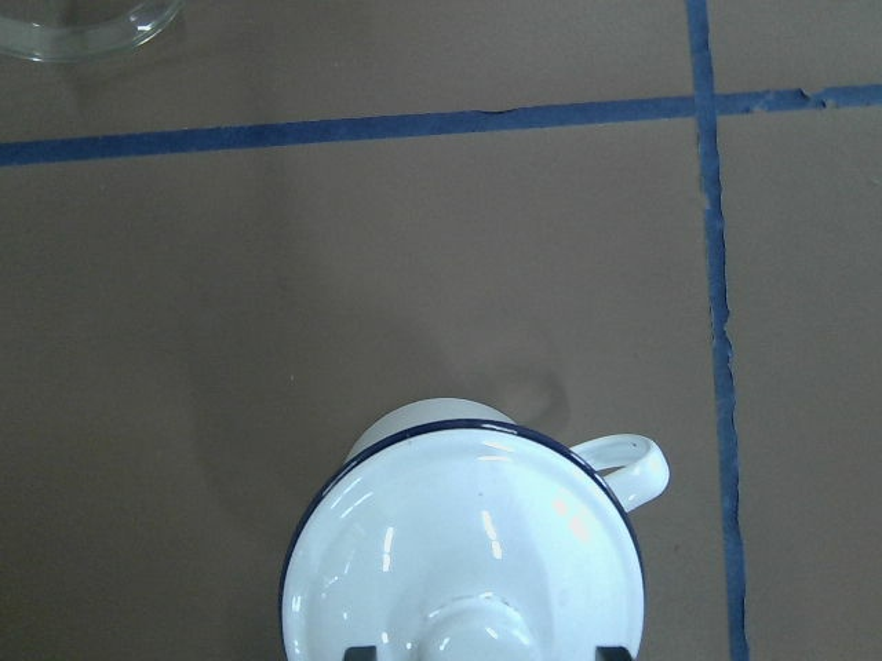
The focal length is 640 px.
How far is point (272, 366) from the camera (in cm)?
28.4
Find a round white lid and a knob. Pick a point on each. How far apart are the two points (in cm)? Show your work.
Round white lid: at (469, 539), depth: about 16.5 cm
Knob: at (476, 627), depth: about 15.5 cm
Difference across the image: about 1.8 cm
Depth difference = 16.5 - 15.5 = 1.0 cm
Distance = sqrt(difference across the image^2 + depth difference^2) = sqrt(1.8^2 + 1.0^2) = 2.1 cm
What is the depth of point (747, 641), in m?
0.30
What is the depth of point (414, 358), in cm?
28.8
